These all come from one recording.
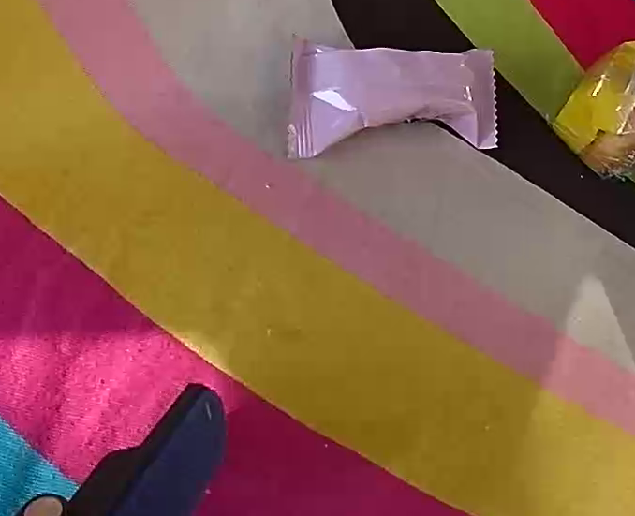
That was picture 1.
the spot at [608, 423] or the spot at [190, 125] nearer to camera The spot at [608, 423]
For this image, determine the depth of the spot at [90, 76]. 6.3 inches
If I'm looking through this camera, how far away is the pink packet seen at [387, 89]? 7.1 inches
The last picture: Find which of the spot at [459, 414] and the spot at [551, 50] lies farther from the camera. The spot at [551, 50]
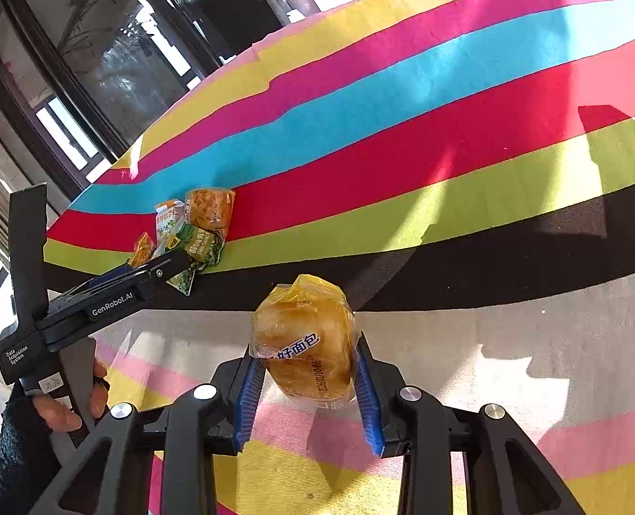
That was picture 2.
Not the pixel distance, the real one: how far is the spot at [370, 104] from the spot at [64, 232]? 19.8 inches
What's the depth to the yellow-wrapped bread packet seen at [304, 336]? 3.6 inches
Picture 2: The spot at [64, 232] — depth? 13.4 inches
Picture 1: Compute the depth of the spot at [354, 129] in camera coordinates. 7.2 inches
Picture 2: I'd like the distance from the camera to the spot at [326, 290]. 4.2 inches
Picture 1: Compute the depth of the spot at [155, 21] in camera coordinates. 6.4 inches
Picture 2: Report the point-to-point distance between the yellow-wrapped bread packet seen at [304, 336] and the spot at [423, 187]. 5.4 inches
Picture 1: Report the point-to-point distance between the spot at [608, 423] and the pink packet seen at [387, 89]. 4.9 inches
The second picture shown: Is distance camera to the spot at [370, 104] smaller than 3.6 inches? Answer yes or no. No
